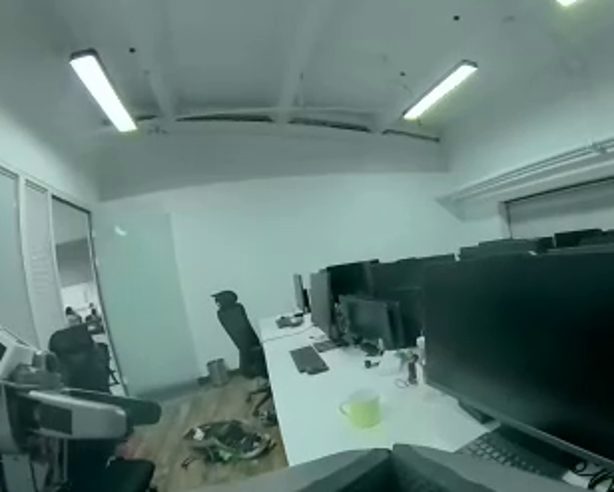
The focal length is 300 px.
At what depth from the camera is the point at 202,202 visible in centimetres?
398.5

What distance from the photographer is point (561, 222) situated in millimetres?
2908

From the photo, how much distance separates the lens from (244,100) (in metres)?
4.075

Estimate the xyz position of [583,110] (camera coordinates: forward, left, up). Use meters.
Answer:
(2.227, -2.692, 1.586)

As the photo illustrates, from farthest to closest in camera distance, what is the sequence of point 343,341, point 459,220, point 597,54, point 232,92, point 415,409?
point 459,220 → point 232,92 → point 597,54 → point 343,341 → point 415,409

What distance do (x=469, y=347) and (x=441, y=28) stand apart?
3.276 m

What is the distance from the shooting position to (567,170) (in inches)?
99.05

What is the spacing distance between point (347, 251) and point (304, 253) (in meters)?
0.601

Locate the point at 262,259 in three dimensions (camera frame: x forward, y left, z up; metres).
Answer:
(3.985, 0.575, -0.171)

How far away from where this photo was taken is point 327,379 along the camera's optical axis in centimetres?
117.0

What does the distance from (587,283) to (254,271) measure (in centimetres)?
381.9

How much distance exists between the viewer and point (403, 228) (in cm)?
434.4

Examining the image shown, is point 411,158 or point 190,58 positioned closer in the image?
point 190,58

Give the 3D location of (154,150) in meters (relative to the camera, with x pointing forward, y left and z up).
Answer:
(3.977, 2.001, 1.255)

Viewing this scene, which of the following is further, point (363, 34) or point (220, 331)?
point (220, 331)

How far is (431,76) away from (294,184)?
221.5 cm

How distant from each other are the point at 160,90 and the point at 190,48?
58.4 centimetres

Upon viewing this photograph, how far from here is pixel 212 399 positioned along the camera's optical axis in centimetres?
316.3

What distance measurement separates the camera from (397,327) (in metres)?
1.301

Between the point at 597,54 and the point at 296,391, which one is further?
the point at 597,54

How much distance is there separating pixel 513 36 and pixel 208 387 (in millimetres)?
5208

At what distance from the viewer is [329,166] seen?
4349 millimetres

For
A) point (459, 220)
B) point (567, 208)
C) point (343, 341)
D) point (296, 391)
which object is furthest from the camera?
point (459, 220)
